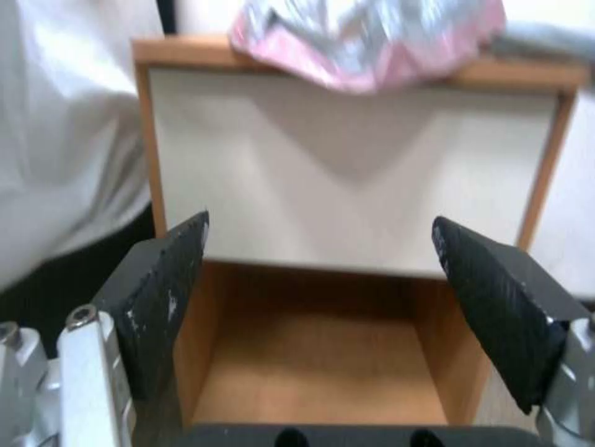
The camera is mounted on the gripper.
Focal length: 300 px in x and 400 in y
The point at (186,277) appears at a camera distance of 10.8 cm.
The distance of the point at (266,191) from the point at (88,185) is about 17.3 cm.
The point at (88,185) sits 29.1 cm from the camera.
